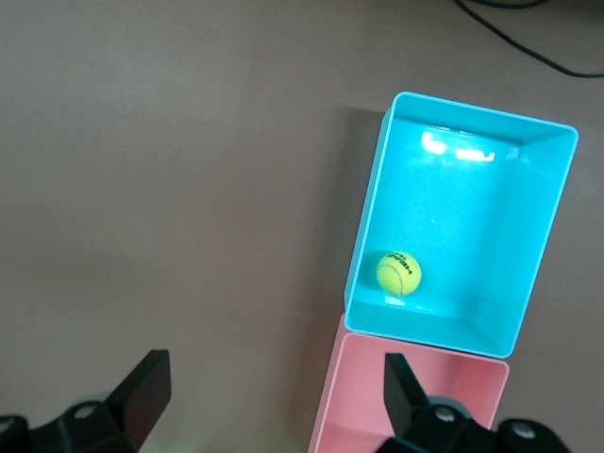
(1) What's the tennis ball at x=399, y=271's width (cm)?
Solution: Approximately 6.4 centimeters.
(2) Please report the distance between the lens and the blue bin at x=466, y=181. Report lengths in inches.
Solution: Approximately 22.5 inches.
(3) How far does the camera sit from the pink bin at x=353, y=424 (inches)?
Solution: Approximately 25.0 inches.
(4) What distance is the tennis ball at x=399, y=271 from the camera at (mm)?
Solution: Approximately 527 millimeters.
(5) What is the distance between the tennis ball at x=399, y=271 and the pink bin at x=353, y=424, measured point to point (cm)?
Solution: Approximately 30.5 centimeters.
